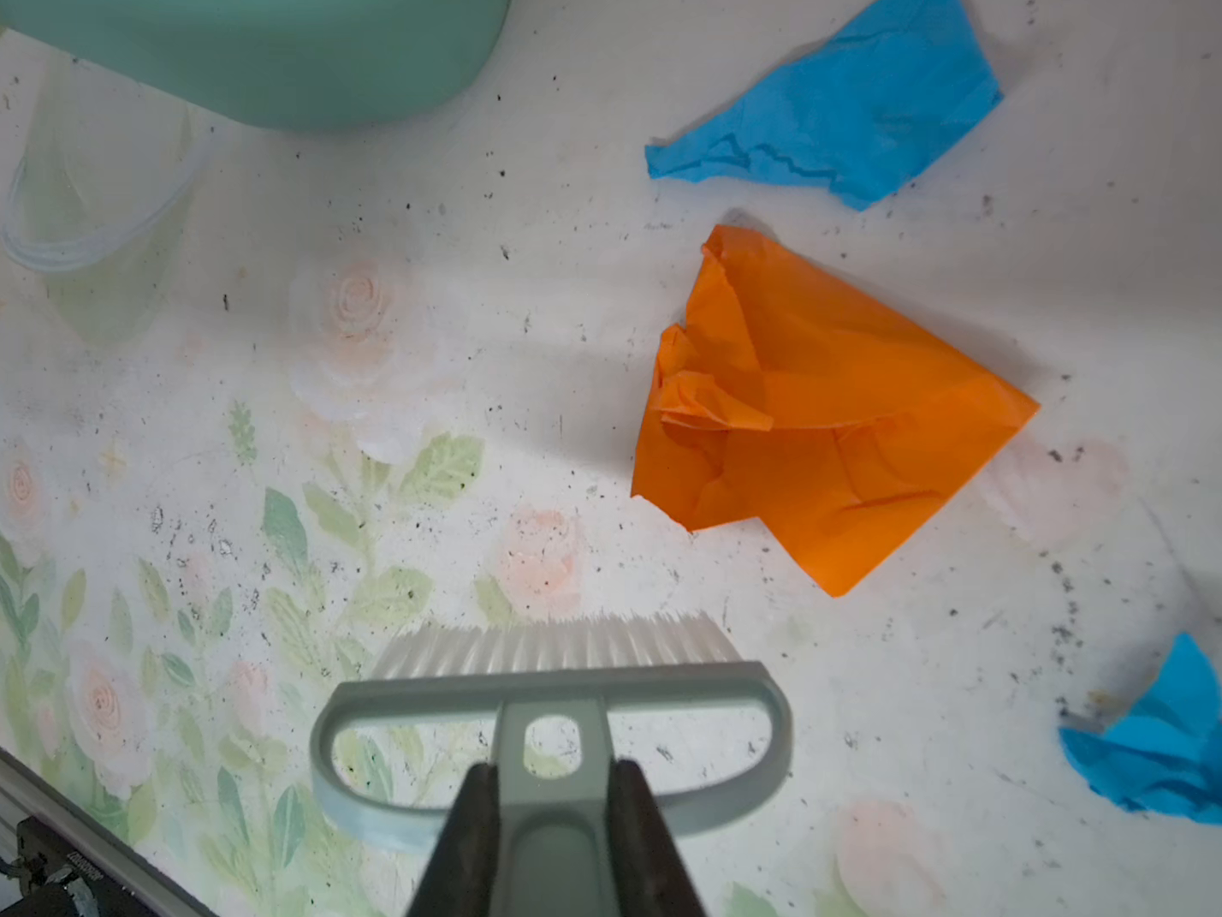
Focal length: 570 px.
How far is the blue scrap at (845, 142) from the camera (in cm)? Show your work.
Real size ≈ 5.0 cm
Edges: (792, 61), (882, 198)
Size in pixels = √((882 - 792)² + (198 - 61)²) = 164 px
Distance = focal length · real size / size in pixels = 570 · 5.0 / 164 = 17.4 cm
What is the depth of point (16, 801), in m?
0.51
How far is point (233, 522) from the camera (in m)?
0.34
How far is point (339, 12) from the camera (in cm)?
18.9
